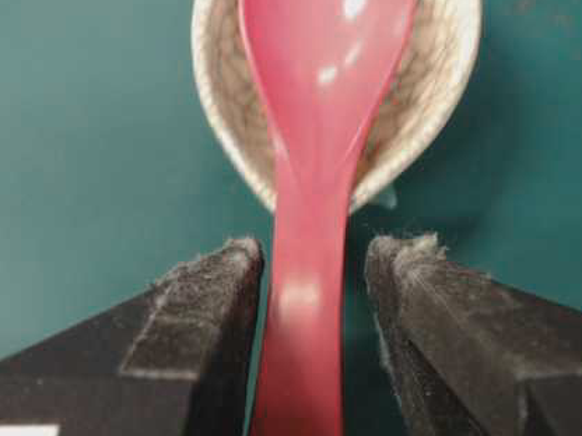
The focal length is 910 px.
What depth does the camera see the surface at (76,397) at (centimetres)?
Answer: The surface at (76,397) sits about 8.8 centimetres away.
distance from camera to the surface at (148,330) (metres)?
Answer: 0.108 metres from the camera.
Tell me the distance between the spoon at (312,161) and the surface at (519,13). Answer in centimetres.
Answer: Roughly 8.8 centimetres in a straight line.
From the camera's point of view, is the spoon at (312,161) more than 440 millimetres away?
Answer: No.
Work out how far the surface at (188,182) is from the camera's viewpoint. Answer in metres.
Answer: Close to 0.203 metres.
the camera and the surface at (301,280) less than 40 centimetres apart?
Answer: Yes.
